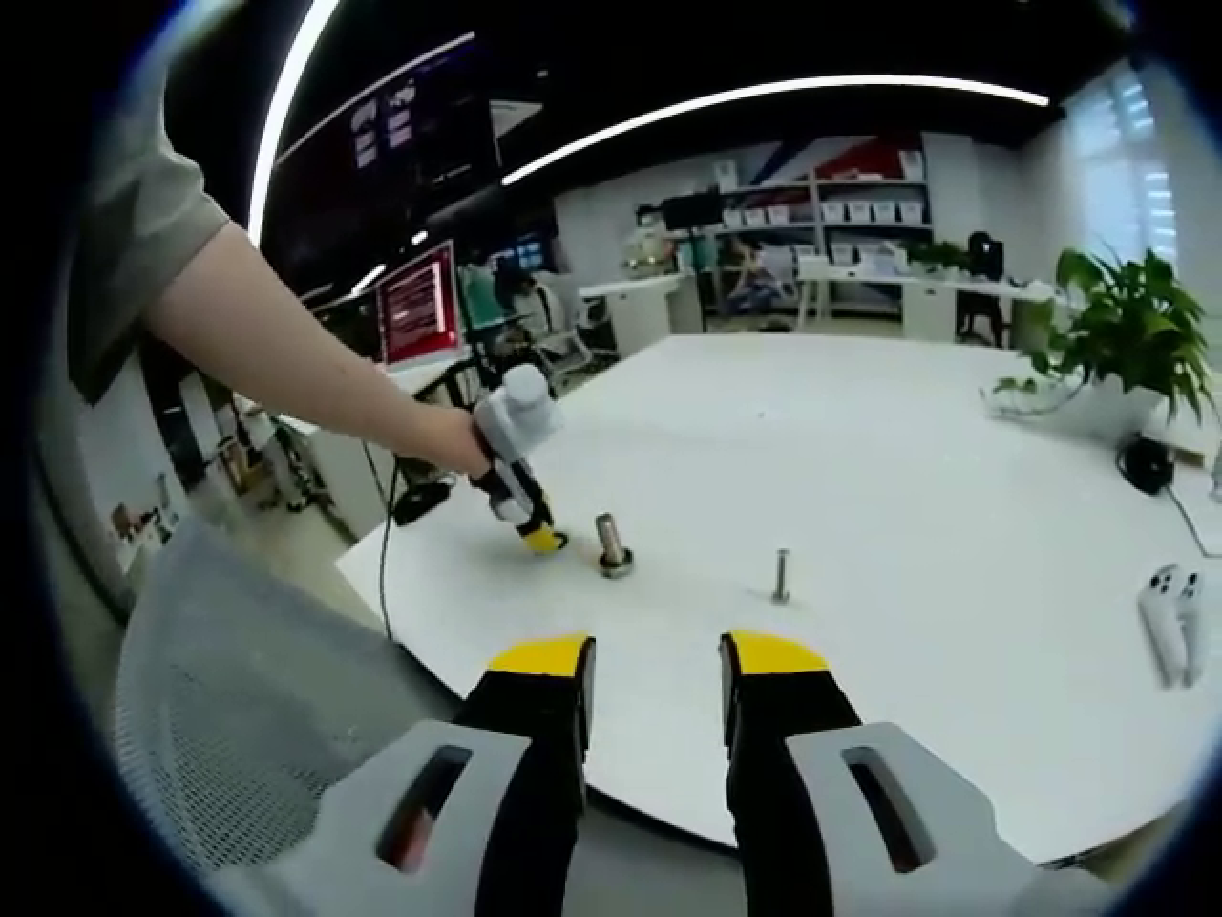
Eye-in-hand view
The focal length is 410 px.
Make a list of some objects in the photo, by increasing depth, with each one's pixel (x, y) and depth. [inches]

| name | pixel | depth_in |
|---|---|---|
| metal bolt | [615, 558] | 15.7 |
| white desk | [358, 482] | 73.0 |
| white desk | [928, 304] | 83.2 |
| white storage box | [911, 163] | 118.1 |
| white storage box | [911, 213] | 130.4 |
| white storage box | [884, 211] | 138.5 |
| white desk | [642, 312] | 145.3 |
| white storage box | [833, 213] | 154.1 |
| white storage box | [842, 255] | 162.2 |

